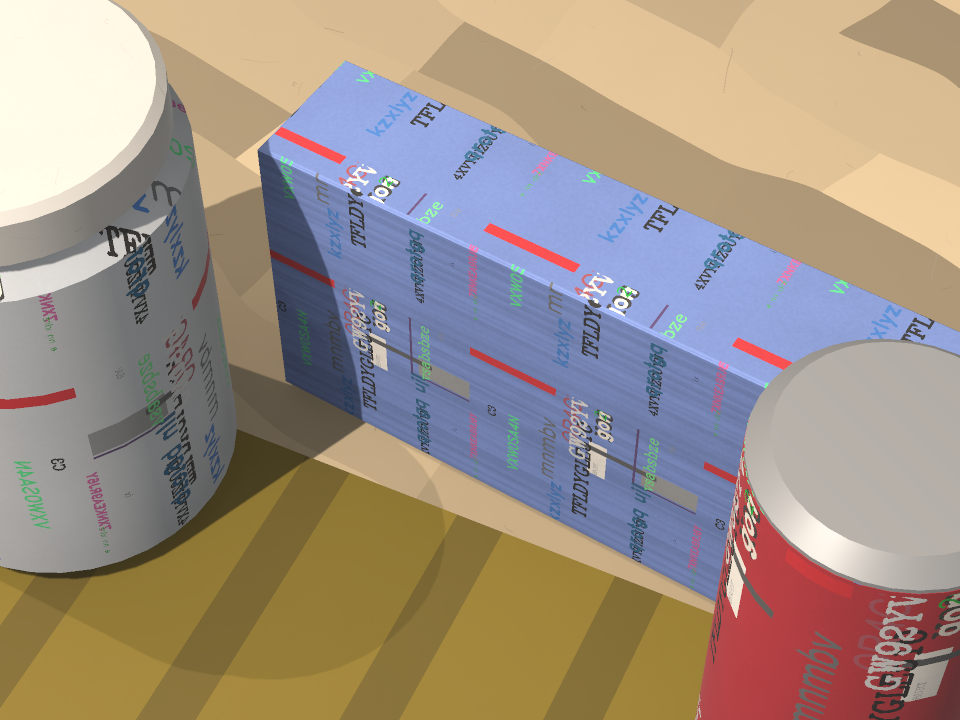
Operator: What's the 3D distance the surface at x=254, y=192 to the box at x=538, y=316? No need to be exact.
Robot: around 6in
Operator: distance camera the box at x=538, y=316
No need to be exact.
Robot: around 17in
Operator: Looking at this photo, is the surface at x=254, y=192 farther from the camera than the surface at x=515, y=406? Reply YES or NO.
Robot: YES
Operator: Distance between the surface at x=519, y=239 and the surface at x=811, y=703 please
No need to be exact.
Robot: around 5in
